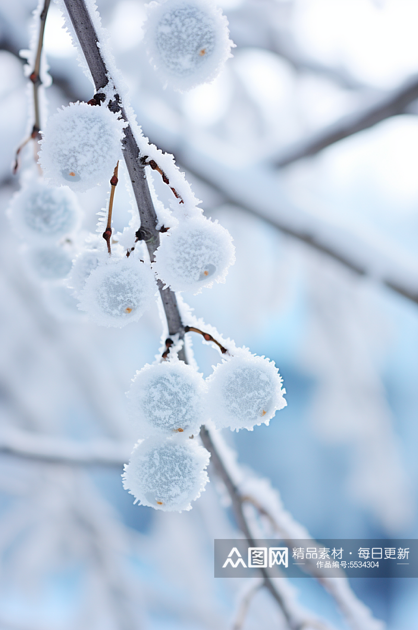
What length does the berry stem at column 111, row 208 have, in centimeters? Best guess, 1.2 centimetres.
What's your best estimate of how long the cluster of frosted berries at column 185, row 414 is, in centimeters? around 2.4 centimetres
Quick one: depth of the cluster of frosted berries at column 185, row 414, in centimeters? Estimated at 6.5 centimetres.
